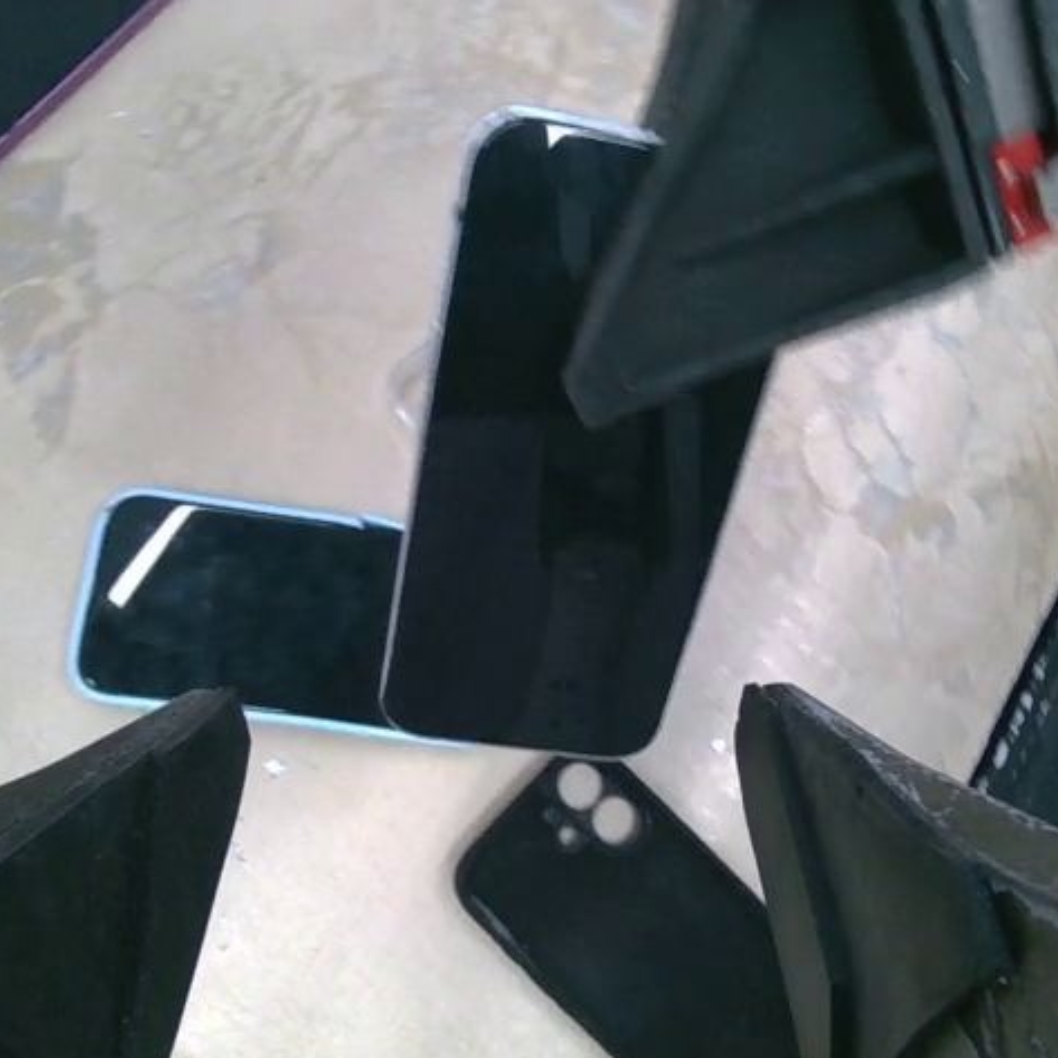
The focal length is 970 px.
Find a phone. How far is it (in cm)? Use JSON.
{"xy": [567, 513], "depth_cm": 21.0}
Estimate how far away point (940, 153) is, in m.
0.162
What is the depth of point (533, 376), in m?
0.196
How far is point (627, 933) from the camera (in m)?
0.344
